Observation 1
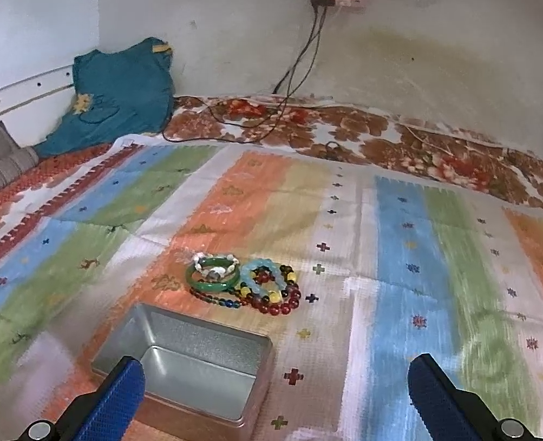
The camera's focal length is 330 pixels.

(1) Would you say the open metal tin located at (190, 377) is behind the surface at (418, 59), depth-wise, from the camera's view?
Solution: no
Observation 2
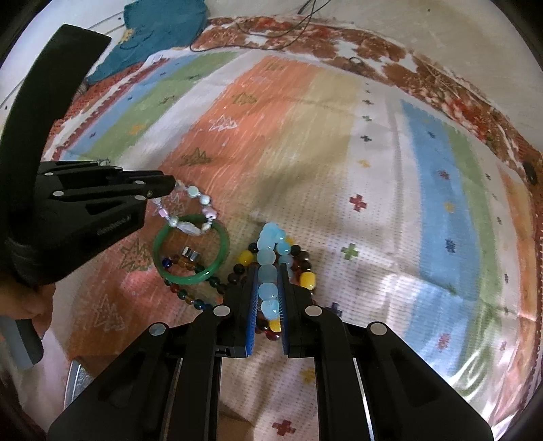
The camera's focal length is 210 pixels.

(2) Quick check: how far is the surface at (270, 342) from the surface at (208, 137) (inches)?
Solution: 9.2 inches
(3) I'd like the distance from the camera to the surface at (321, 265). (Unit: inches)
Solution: 6.7 inches
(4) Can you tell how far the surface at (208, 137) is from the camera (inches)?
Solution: 9.4 inches
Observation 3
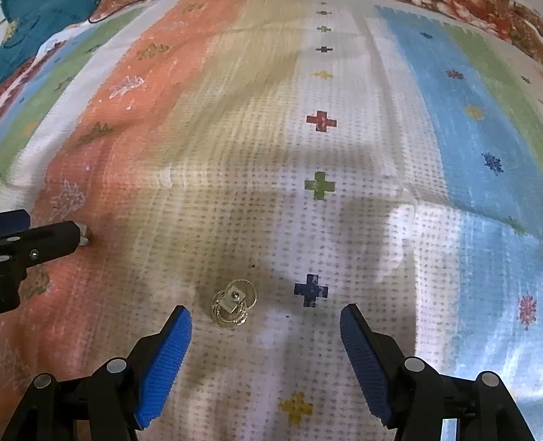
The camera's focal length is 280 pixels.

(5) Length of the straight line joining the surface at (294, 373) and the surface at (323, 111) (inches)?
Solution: 6.3 inches
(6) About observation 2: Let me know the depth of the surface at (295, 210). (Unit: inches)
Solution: 7.6 inches
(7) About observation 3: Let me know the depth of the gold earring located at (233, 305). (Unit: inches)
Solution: 5.0 inches
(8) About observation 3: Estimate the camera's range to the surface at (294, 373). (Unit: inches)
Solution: 4.3 inches
